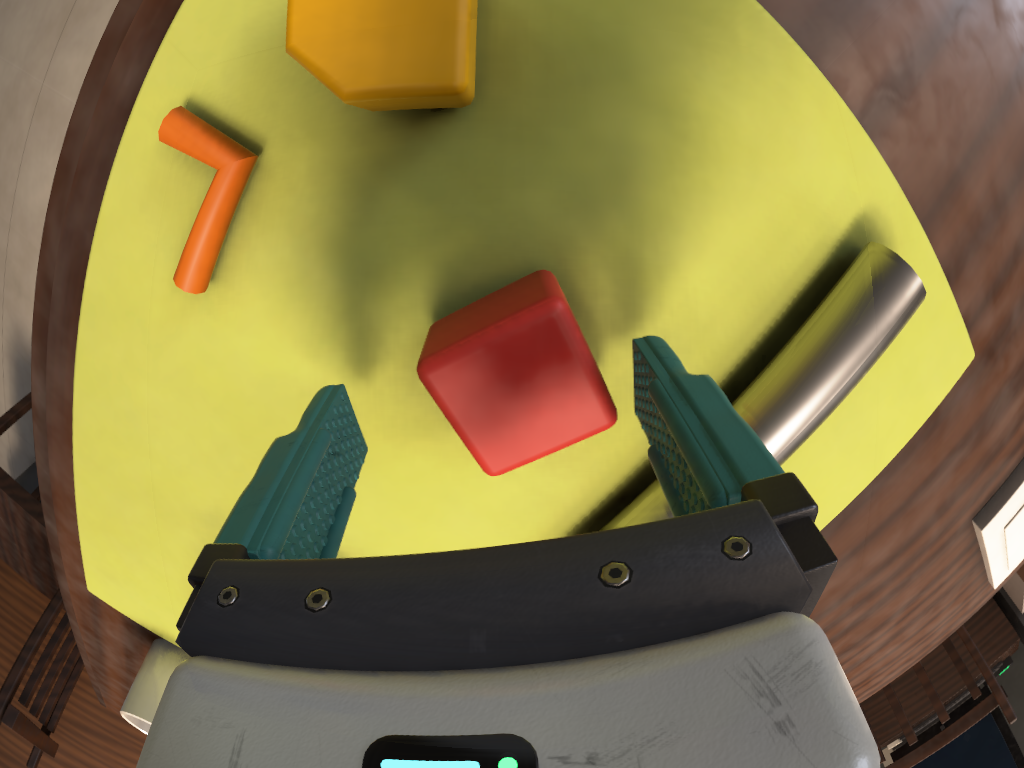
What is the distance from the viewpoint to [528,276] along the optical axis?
6.31 inches

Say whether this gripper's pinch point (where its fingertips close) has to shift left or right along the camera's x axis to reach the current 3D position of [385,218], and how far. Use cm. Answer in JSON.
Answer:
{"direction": "left", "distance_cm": 3.8}

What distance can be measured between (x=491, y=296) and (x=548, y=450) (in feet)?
0.187

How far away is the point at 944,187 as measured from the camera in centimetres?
15.3

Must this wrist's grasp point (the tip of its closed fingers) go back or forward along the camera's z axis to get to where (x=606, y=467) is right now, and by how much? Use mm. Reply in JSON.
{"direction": "forward", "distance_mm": 58}

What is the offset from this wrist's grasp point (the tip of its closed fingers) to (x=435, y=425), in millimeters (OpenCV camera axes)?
(-26, 13, 44)

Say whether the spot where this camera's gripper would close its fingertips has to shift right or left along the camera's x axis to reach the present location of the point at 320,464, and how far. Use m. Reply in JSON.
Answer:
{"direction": "left", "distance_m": 0.047}

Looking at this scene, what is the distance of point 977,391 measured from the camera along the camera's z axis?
0.216 meters

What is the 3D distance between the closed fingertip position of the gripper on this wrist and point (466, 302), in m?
0.041

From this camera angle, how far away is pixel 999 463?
0.259 metres

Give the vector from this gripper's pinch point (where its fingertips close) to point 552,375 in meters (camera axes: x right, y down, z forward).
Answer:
(0.019, -0.007, -0.011)

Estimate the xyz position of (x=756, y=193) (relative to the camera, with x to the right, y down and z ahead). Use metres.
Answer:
(0.095, -0.074, 0.152)

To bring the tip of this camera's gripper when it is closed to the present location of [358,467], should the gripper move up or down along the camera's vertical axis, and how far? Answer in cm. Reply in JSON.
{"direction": "down", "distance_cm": 2.4}

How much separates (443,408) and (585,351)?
0.048 metres

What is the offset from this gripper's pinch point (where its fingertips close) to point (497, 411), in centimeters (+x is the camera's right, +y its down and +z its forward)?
(0.2, 0.4, -0.6)

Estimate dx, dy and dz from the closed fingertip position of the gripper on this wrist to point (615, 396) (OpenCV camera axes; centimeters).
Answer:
(5.1, 0.1, 4.0)

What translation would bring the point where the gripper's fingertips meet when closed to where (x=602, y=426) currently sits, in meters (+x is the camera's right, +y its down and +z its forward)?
(0.037, 0.010, -0.001)

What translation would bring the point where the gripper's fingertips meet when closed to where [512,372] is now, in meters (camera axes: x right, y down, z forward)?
(0.007, -0.008, -0.012)

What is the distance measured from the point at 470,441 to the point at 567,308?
0.178 feet

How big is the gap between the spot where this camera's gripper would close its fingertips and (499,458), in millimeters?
21
